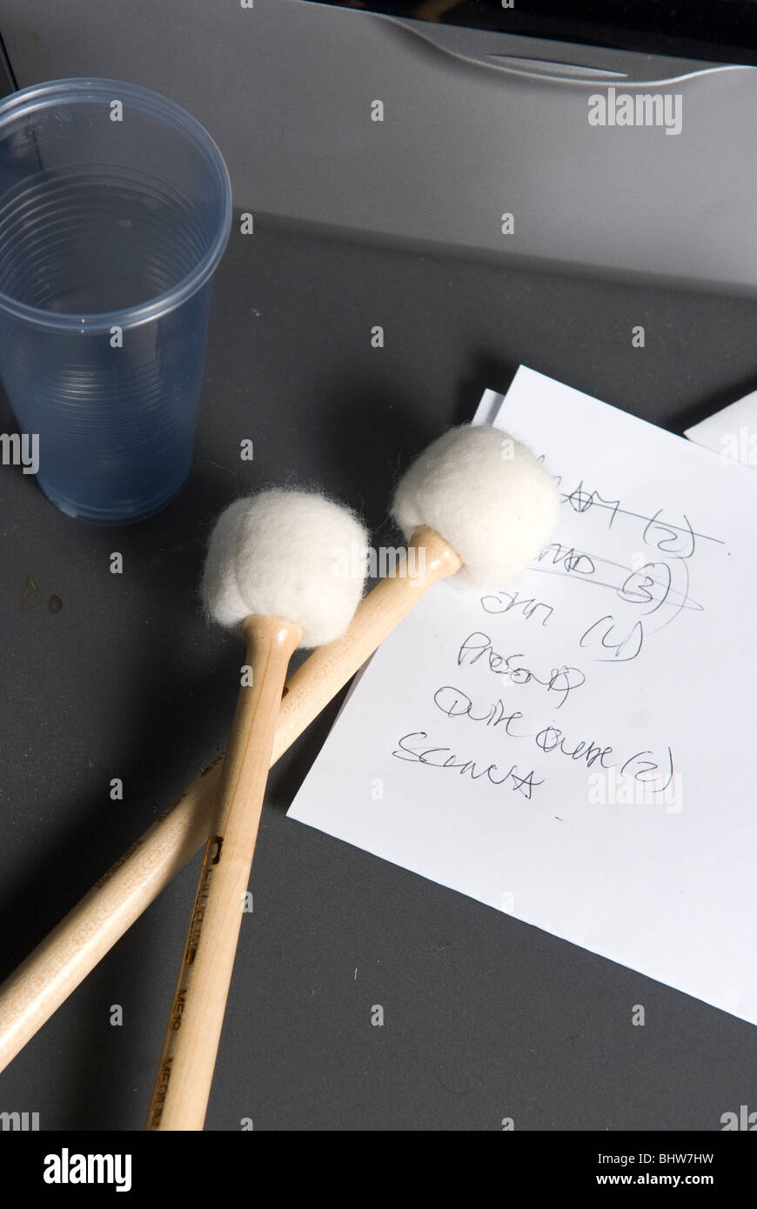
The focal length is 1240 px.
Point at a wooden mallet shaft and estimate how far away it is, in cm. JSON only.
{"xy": [223, 885], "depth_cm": 34.5}
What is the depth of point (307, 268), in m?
0.475
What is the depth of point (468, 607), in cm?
43.1
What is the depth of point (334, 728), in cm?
40.9
